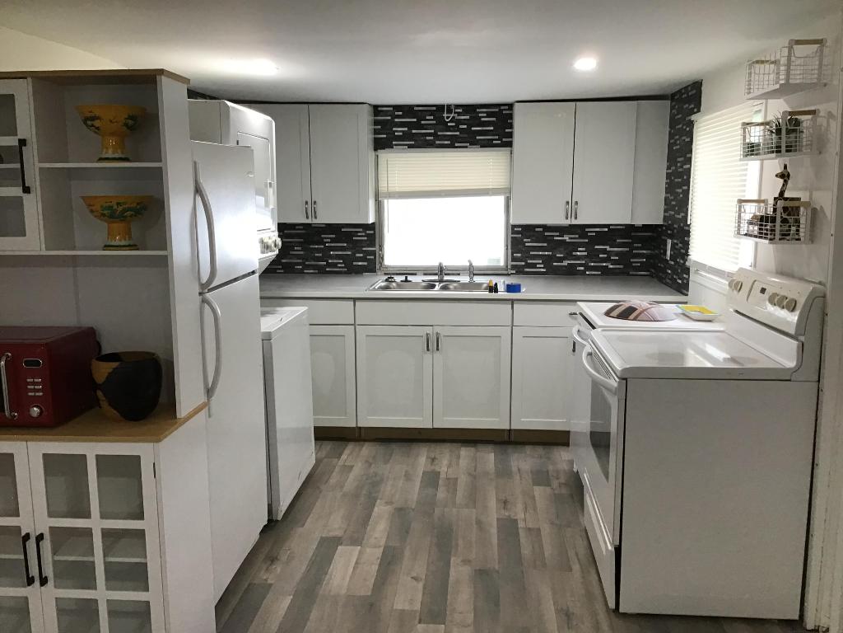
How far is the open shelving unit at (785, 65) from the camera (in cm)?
281.7
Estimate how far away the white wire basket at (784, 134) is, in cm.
288.0
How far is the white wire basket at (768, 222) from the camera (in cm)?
293.2
